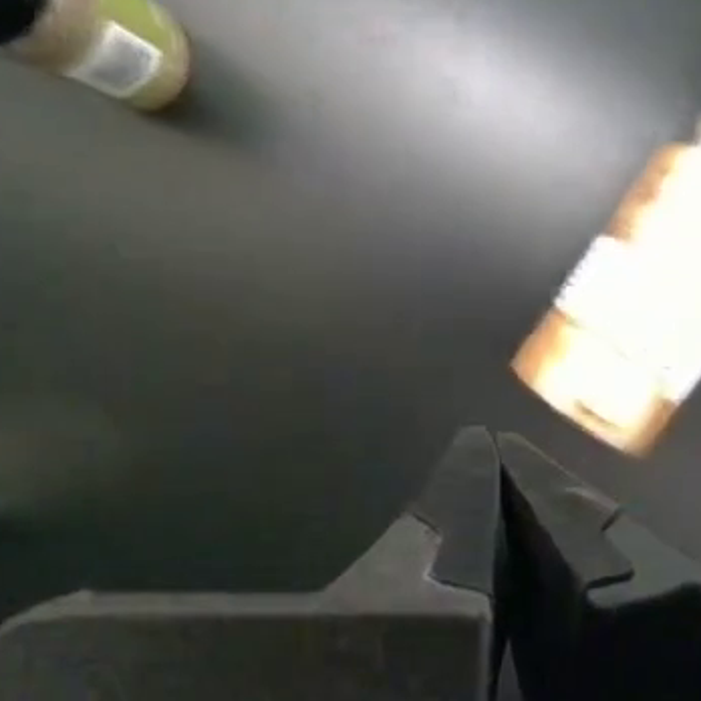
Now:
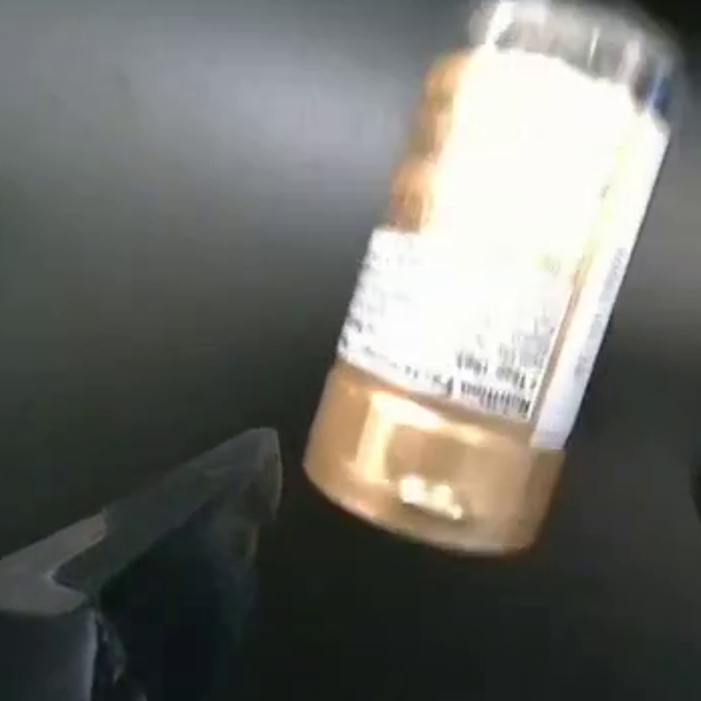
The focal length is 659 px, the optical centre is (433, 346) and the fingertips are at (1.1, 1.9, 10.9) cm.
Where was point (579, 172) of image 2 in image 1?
out of view
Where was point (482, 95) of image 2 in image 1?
[694, 176]
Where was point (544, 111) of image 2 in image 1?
out of view
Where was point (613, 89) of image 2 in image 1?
out of view
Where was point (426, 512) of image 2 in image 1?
[592, 413]
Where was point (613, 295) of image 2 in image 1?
out of view
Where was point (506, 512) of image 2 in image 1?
[635, 429]
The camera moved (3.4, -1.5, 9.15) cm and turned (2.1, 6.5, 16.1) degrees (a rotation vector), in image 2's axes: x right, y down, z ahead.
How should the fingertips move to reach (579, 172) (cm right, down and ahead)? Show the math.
In image 1: out of view, so can't triangulate
Estimated depth ~ 13.2 cm
Right of the camera = (x - centre x) * depth / focal length = (579 - 433) * 13.2 / 659 = 2.9 cm
Down from the camera = (y - centre y) * depth / focal length = (172 - 346) * 13.2 / 659 = -3.5 cm
From the fingertips = (right, down, depth) - fingertips = (2.9, -3.5, 13.2) - (1.1, 1.9, 10.9) = (1.8, -5.4, 2.3) cm
Would closing now pinch that exact spot? no
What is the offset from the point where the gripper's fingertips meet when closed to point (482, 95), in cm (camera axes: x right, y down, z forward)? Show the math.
In image 1: (694, 176)
Lens distortion: small
With the camera's turn undone = (694, 176) rotated by (-2.1, -6.5, -16.1) degrees = (559, 154)
Shift in x = 559 - 482 = 77 px
Pixels from centre = 559 - 433 = 126 px
Depth = (focal length * move right - pixels from centre * move ahead) / shift = (659 * 3.4 - 126 * 9.15) / 77 = (2240.6 - 1152.9) / 77 = 1087.7 / 77 = 14.1 cm
Right of the camera = (x - centre x) * depth / focal length = (482 - 433) * 14.1 / 659 = 1.0 cm
Down from the camera = (y - centre y) * depth / focal length = (95 - 346) * 14.1 / 659 = -5.4 cm
From the fingertips = (right, down, depth) - fingertips = (1.0, -5.4, 14.1) - (1.1, 1.9, 10.9) = (-0.1, -7.3, 3.2) cm
Would closing now pinch that exact spot? no
